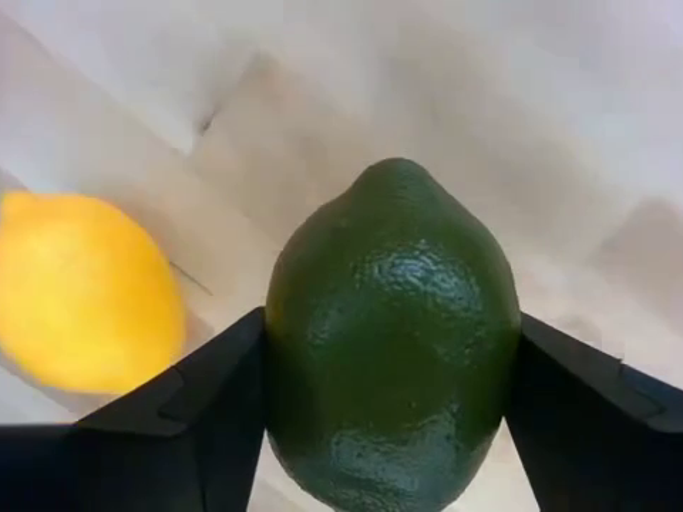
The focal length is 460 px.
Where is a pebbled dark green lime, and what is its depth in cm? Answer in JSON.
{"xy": [394, 305], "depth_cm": 8.2}
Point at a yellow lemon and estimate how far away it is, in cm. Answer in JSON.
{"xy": [81, 305], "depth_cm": 12.5}
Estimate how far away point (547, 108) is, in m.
0.139
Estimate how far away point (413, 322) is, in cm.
8.2
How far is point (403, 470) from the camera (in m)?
0.083
